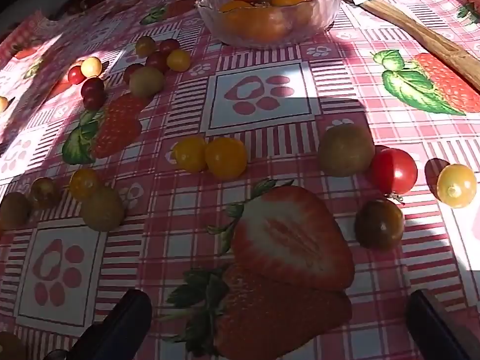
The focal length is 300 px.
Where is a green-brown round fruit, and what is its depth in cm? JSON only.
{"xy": [345, 149], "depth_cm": 13.4}
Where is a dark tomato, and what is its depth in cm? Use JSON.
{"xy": [379, 223], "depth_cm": 11.5}
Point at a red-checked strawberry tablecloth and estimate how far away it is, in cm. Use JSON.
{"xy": [265, 96], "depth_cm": 19.1}
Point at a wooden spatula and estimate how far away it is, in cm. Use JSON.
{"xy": [448, 57], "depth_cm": 18.6}
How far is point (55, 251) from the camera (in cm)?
14.9
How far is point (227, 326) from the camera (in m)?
0.117
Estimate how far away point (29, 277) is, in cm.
14.1
